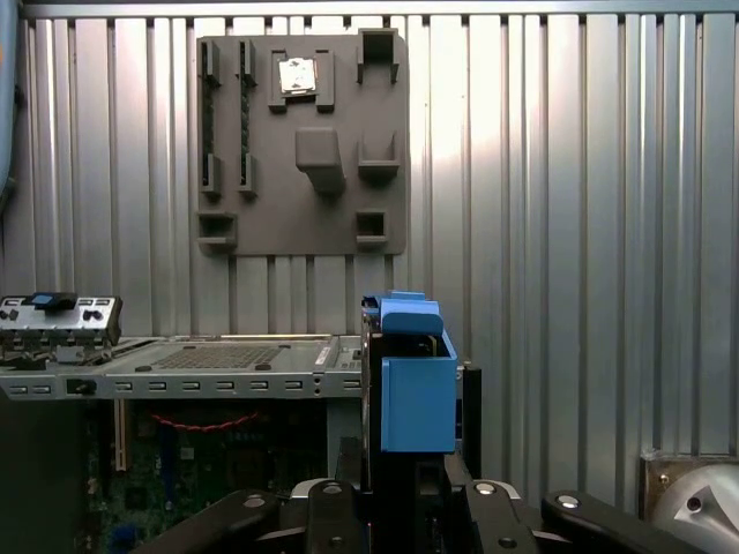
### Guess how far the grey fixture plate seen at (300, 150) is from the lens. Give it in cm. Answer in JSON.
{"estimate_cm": 31.7}

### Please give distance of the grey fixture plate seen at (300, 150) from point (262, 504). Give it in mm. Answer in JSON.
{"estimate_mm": 259}

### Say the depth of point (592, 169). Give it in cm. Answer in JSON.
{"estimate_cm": 46.5}

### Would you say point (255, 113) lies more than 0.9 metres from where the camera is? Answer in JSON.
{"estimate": false}

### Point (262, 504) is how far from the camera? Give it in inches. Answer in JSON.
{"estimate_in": 4.0}

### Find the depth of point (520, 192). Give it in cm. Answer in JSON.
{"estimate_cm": 46.5}

